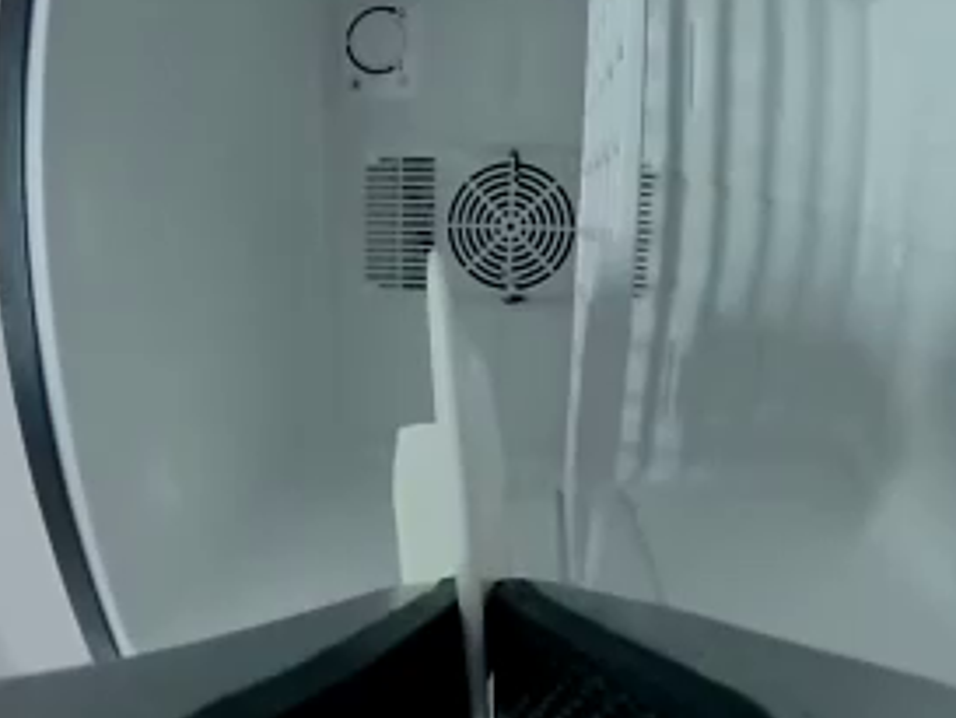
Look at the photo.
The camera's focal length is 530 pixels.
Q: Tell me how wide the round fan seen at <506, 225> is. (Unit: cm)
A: Around 8.7 centimetres across.
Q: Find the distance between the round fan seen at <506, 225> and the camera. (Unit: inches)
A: Its depth is about 14.2 inches.
